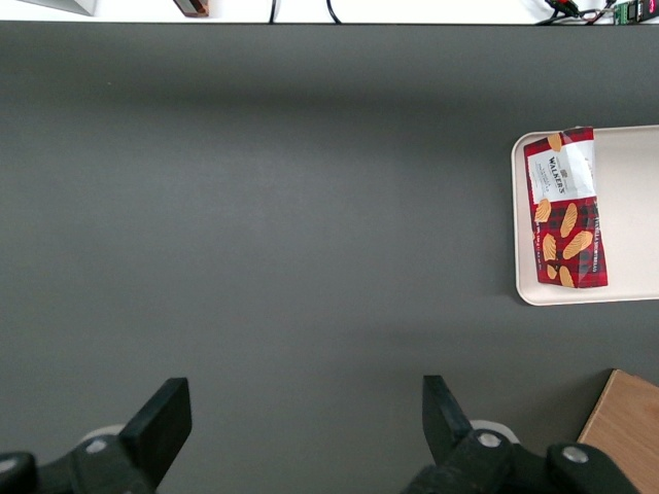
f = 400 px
Point (x=597, y=259) — depth?
A: 103.3 centimeters
B: 206.8 centimeters
C: 51.6 centimeters
C

i need the depth for point (x=125, y=243)
A: 29.8 centimeters
B: 62.7 centimeters
B

What's the range from the camera to point (x=249, y=142)?
A: 28.3 centimeters
B: 61.9 centimeters
B

